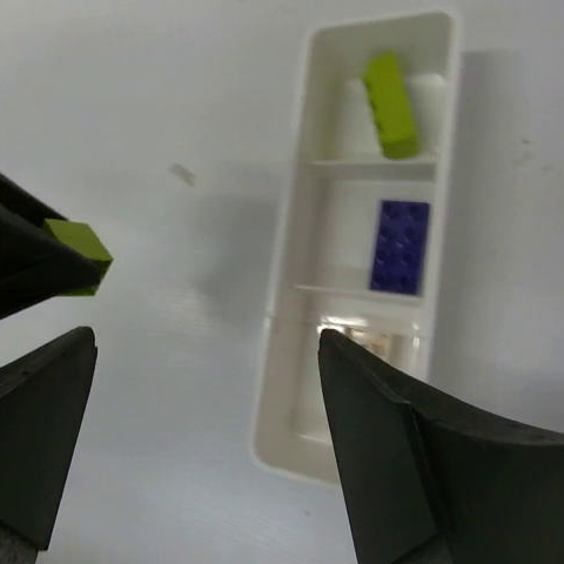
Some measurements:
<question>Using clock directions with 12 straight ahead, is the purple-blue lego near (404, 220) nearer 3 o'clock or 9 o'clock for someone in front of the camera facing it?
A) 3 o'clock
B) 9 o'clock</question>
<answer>B</answer>
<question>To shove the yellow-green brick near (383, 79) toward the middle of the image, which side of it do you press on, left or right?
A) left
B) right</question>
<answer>B</answer>
